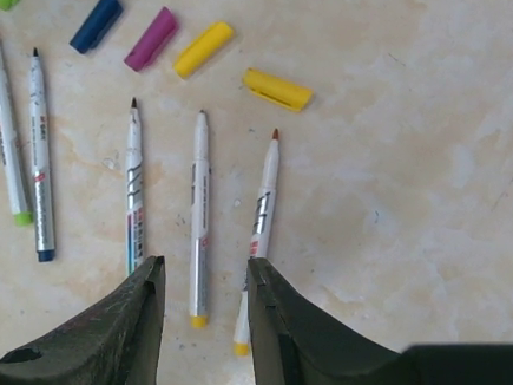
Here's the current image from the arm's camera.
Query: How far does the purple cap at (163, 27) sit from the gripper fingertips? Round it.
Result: 18 cm
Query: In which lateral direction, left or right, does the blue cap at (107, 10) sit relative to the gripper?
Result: left
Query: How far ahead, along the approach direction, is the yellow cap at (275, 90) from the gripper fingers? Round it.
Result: 15 cm
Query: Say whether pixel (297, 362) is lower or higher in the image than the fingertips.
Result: lower
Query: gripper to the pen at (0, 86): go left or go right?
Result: left
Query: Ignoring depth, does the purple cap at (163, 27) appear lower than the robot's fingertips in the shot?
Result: no
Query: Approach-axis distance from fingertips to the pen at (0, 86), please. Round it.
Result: 16 cm
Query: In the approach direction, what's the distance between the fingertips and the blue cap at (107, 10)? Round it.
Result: 19 cm
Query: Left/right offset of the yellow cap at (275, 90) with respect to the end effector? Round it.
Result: 4 cm right
